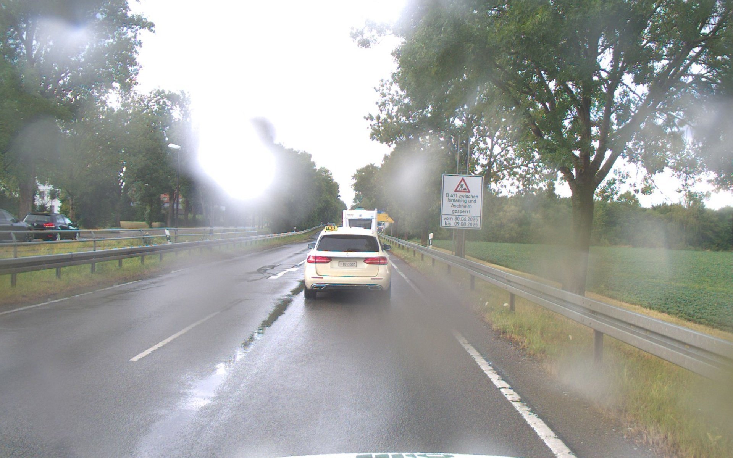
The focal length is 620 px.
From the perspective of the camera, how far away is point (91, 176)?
58.8 m

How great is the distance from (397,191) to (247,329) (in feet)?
144

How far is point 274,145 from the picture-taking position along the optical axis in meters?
76.7

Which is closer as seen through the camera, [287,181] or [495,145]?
[495,145]

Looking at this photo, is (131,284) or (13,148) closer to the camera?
(131,284)

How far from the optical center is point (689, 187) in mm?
19962

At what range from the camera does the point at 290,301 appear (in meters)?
12.0

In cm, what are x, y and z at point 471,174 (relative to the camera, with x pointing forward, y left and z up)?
(3596, -578, 280)

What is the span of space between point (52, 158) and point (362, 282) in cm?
4271

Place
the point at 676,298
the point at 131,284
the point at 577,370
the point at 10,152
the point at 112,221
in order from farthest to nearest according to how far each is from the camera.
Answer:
the point at 112,221
the point at 10,152
the point at 676,298
the point at 131,284
the point at 577,370

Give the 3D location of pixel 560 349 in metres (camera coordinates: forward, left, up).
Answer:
(7.37, -2.25, -1.42)

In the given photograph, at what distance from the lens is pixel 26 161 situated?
150ft

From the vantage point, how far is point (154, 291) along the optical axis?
14.6 m

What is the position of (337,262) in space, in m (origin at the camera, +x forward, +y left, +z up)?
(12.19, 0.69, -0.70)

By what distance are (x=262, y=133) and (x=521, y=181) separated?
4756cm

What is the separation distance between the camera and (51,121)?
40.2m

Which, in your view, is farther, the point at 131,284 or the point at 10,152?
the point at 10,152

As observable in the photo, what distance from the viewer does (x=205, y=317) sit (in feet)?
34.2

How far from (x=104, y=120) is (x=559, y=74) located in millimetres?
49327

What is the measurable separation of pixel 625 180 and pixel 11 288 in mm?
19246

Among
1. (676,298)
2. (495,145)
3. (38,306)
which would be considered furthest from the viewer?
(495,145)

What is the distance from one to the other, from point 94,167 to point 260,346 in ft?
174

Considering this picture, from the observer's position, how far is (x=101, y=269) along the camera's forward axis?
17.7 m
